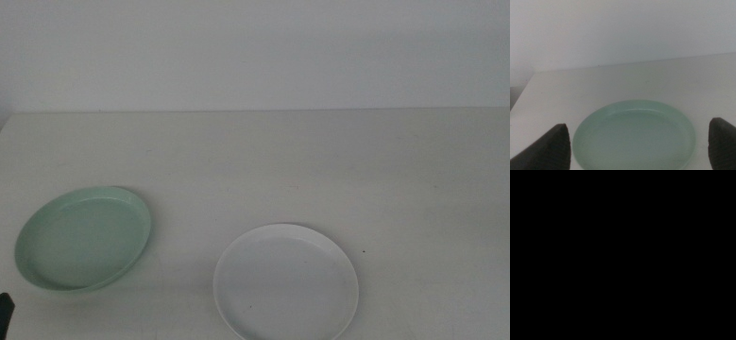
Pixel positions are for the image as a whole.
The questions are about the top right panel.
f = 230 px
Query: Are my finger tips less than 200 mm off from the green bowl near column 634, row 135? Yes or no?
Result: No
